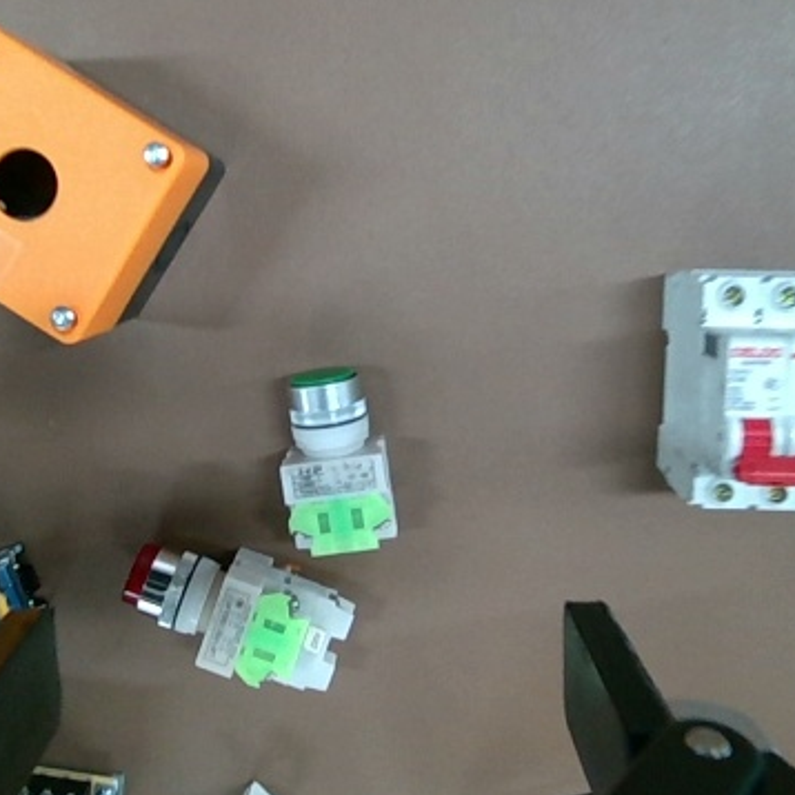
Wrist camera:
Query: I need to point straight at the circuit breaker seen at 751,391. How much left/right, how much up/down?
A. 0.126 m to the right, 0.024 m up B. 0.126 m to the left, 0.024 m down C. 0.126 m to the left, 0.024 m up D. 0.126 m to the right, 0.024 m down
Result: A. 0.126 m to the right, 0.024 m up
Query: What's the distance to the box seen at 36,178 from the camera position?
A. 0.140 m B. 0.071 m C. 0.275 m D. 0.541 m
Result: C. 0.275 m
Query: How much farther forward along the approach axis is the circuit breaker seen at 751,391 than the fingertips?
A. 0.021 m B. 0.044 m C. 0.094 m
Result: C. 0.094 m
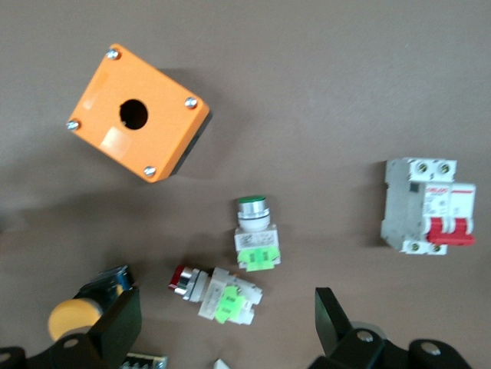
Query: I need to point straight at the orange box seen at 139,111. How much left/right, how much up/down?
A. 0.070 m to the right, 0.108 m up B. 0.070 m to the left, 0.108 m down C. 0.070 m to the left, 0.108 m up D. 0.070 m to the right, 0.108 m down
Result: C. 0.070 m to the left, 0.108 m up
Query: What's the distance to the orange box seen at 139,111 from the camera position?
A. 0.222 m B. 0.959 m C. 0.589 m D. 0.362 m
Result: A. 0.222 m
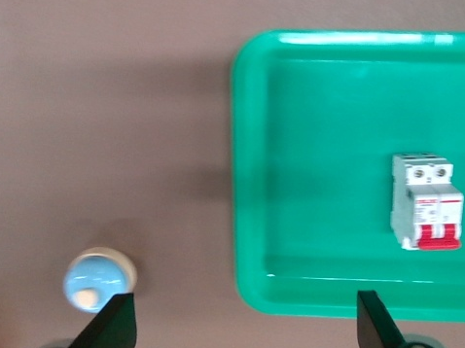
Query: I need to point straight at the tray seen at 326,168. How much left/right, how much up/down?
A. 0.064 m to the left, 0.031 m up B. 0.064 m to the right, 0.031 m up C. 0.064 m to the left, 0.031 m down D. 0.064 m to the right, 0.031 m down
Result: B. 0.064 m to the right, 0.031 m up
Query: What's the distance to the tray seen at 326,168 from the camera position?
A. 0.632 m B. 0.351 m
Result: B. 0.351 m
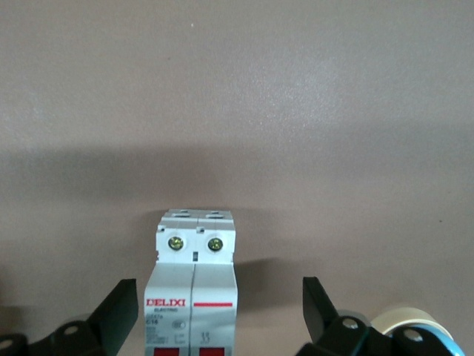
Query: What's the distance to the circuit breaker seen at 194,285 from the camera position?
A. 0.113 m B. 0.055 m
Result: A. 0.113 m
